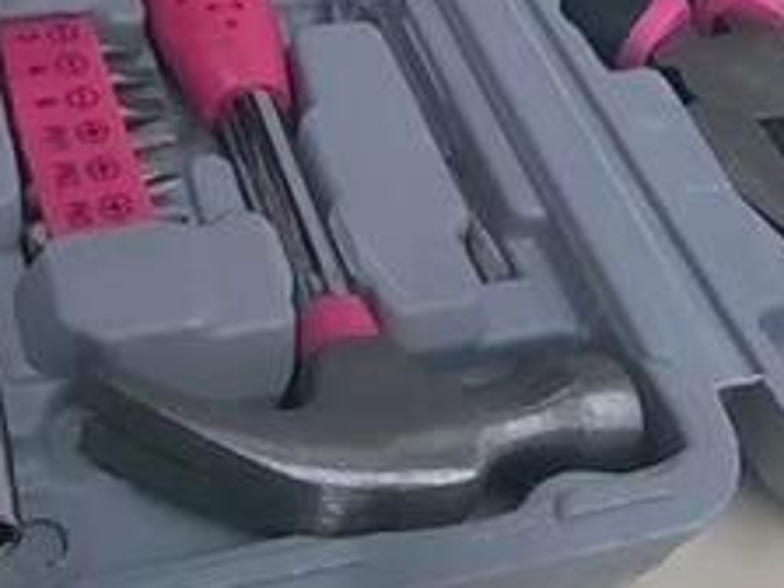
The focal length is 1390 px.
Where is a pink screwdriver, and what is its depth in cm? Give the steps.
Pixel: (211, 8)
Edges: (178, 83), (284, 46)
Span in pixels = √((284 - 178)² + (83 - 46)²) = 112 px
Actual span ≈ 1.9 cm
Depth = focal length × actual span / span in pixels = 1390 × 1.9 / 112 = 23.6 cm
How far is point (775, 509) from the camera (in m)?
0.195
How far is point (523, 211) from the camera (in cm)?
21.2
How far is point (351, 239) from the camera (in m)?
0.206
